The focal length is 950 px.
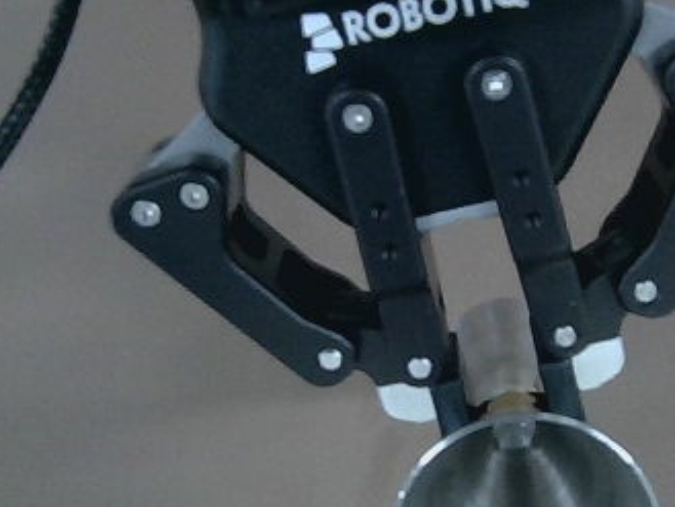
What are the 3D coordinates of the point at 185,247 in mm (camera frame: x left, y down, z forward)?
(28, -1, 184)

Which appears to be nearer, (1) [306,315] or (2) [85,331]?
(1) [306,315]

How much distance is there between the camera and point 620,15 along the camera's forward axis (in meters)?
0.161

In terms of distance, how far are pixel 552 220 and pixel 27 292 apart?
284 mm

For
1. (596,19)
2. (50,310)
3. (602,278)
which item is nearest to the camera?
(596,19)

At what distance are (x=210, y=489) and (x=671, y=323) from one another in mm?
189

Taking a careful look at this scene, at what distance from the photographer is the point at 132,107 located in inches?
16.56

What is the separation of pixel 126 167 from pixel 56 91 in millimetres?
49

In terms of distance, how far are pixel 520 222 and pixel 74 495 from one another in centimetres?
26.2

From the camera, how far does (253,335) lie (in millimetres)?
195

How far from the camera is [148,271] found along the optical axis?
15.65 inches

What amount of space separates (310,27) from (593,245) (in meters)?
0.076

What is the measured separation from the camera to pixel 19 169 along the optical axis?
42.1 cm

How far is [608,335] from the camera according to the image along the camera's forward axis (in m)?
0.191

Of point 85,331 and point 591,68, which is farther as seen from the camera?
point 85,331

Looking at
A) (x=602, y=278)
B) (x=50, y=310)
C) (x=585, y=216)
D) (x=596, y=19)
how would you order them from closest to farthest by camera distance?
(x=596, y=19) < (x=602, y=278) < (x=585, y=216) < (x=50, y=310)

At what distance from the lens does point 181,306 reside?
15.38 inches

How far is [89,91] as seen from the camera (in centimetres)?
42.6

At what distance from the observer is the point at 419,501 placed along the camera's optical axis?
174 millimetres

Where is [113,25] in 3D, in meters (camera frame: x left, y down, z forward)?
(0.096, -0.098, 0.434)

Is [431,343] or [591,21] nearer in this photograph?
[591,21]

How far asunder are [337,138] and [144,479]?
242 millimetres

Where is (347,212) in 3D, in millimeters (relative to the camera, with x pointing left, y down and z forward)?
(-2, -8, 181)
